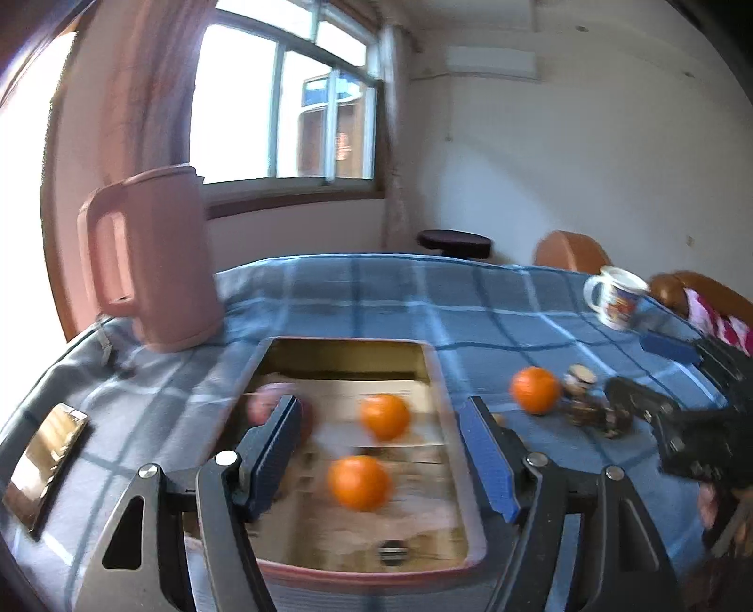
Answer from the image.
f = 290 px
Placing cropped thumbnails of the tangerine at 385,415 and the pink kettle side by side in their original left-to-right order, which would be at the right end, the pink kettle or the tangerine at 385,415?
the tangerine
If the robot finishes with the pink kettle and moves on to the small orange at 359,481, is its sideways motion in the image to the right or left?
right
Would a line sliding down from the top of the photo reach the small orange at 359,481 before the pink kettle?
no
